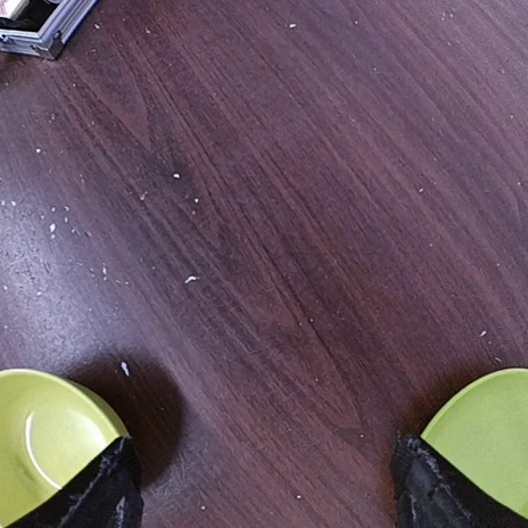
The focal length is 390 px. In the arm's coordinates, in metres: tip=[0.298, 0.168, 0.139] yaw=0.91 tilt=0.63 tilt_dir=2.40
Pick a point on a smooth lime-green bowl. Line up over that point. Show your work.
Smooth lime-green bowl: pixel (32, 428)
Spot straight below the gripper: (254, 391)
Gap right in the picture ≈ -0.144 m
Gap up in the picture ≈ -0.032 m
Picture right, in the arm's axes = (cos(yaw), sin(yaw)) = (cos(0.91), sin(0.91)) = (0.614, 0.790)
Picture up, in the arm's axes = (-sin(yaw), cos(yaw)) = (-0.790, 0.614)
Move = gap right · picture right + gap up · picture up = -0.144 · (0.614, 0.790) + (-0.032) · (-0.790, 0.614) = (-0.063, -0.133) m
New position = tip + move = (0.298, 0.168) + (-0.063, -0.133) = (0.235, 0.035) m
Distance to move = √((-0.063)² + (-0.133)²) = 0.147 m
Lined up already (within 0.02 m)? 0.147 ≥ 0.02, so no
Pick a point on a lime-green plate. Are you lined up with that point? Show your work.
Lime-green plate: pixel (504, 430)
Spot straight below the gripper: (254, 391)
Gap right in the picture ≈ 0.173 m
Gap up in the picture ≈ -0.044 m
Picture right, in the arm's axes = (cos(yaw), sin(yaw)) = (cos(0.91), sin(0.91)) = (0.614, 0.790)
Picture up, in the arm's axes = (-sin(yaw), cos(yaw)) = (-0.790, 0.614)
Move = gap right · picture right + gap up · picture up = 0.173 · (0.614, 0.790) + (-0.044) · (-0.790, 0.614) = (0.141, 0.110) m
New position = tip + move = (0.298, 0.168) + (0.141, 0.110) = (0.439, 0.278) m
Distance to move = √(0.141² + 0.110²) = 0.179 m
Lined up (within 0.02 m)? 0.179 ≥ 0.02, so no
